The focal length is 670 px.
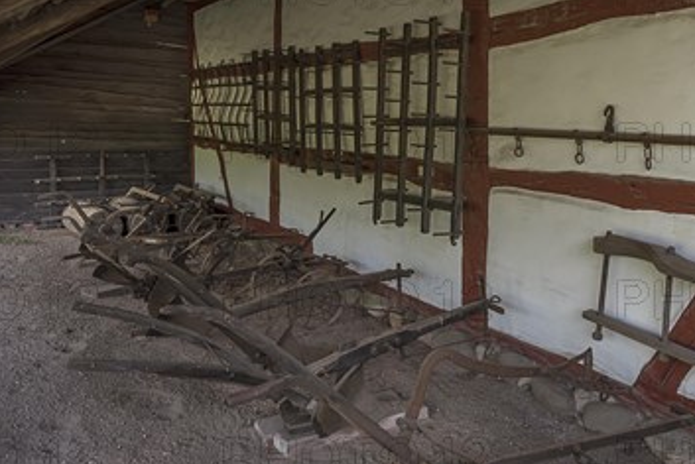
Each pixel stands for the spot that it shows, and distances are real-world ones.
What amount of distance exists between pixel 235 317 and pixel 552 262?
1.66 meters

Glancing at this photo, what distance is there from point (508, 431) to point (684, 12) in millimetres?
2061

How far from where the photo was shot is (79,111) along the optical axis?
28.9ft

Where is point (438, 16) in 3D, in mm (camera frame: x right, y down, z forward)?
(581, -1381, 4204)

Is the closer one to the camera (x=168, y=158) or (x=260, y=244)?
(x=260, y=244)

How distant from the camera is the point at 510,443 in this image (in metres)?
3.09

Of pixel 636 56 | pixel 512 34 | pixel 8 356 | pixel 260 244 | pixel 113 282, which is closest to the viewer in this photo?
pixel 636 56

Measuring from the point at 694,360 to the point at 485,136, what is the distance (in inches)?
69.6

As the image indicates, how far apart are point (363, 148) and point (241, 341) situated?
2.45 meters

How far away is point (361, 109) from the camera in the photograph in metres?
4.97

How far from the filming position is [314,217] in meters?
6.17

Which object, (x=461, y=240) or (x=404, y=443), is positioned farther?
(x=461, y=240)

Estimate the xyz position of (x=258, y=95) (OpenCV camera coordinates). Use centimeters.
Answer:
(-89, -140, 692)

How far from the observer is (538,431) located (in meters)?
3.18

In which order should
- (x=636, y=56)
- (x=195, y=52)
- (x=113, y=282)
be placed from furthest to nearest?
1. (x=195, y=52)
2. (x=113, y=282)
3. (x=636, y=56)

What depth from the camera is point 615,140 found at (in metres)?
3.04

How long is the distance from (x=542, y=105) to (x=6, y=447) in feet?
9.91

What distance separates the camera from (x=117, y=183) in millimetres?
9103

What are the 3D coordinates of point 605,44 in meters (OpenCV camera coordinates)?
(1.24, -0.91, 3.10)

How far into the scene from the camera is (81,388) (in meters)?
3.83

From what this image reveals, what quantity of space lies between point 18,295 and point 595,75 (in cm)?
471

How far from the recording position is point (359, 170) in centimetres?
506
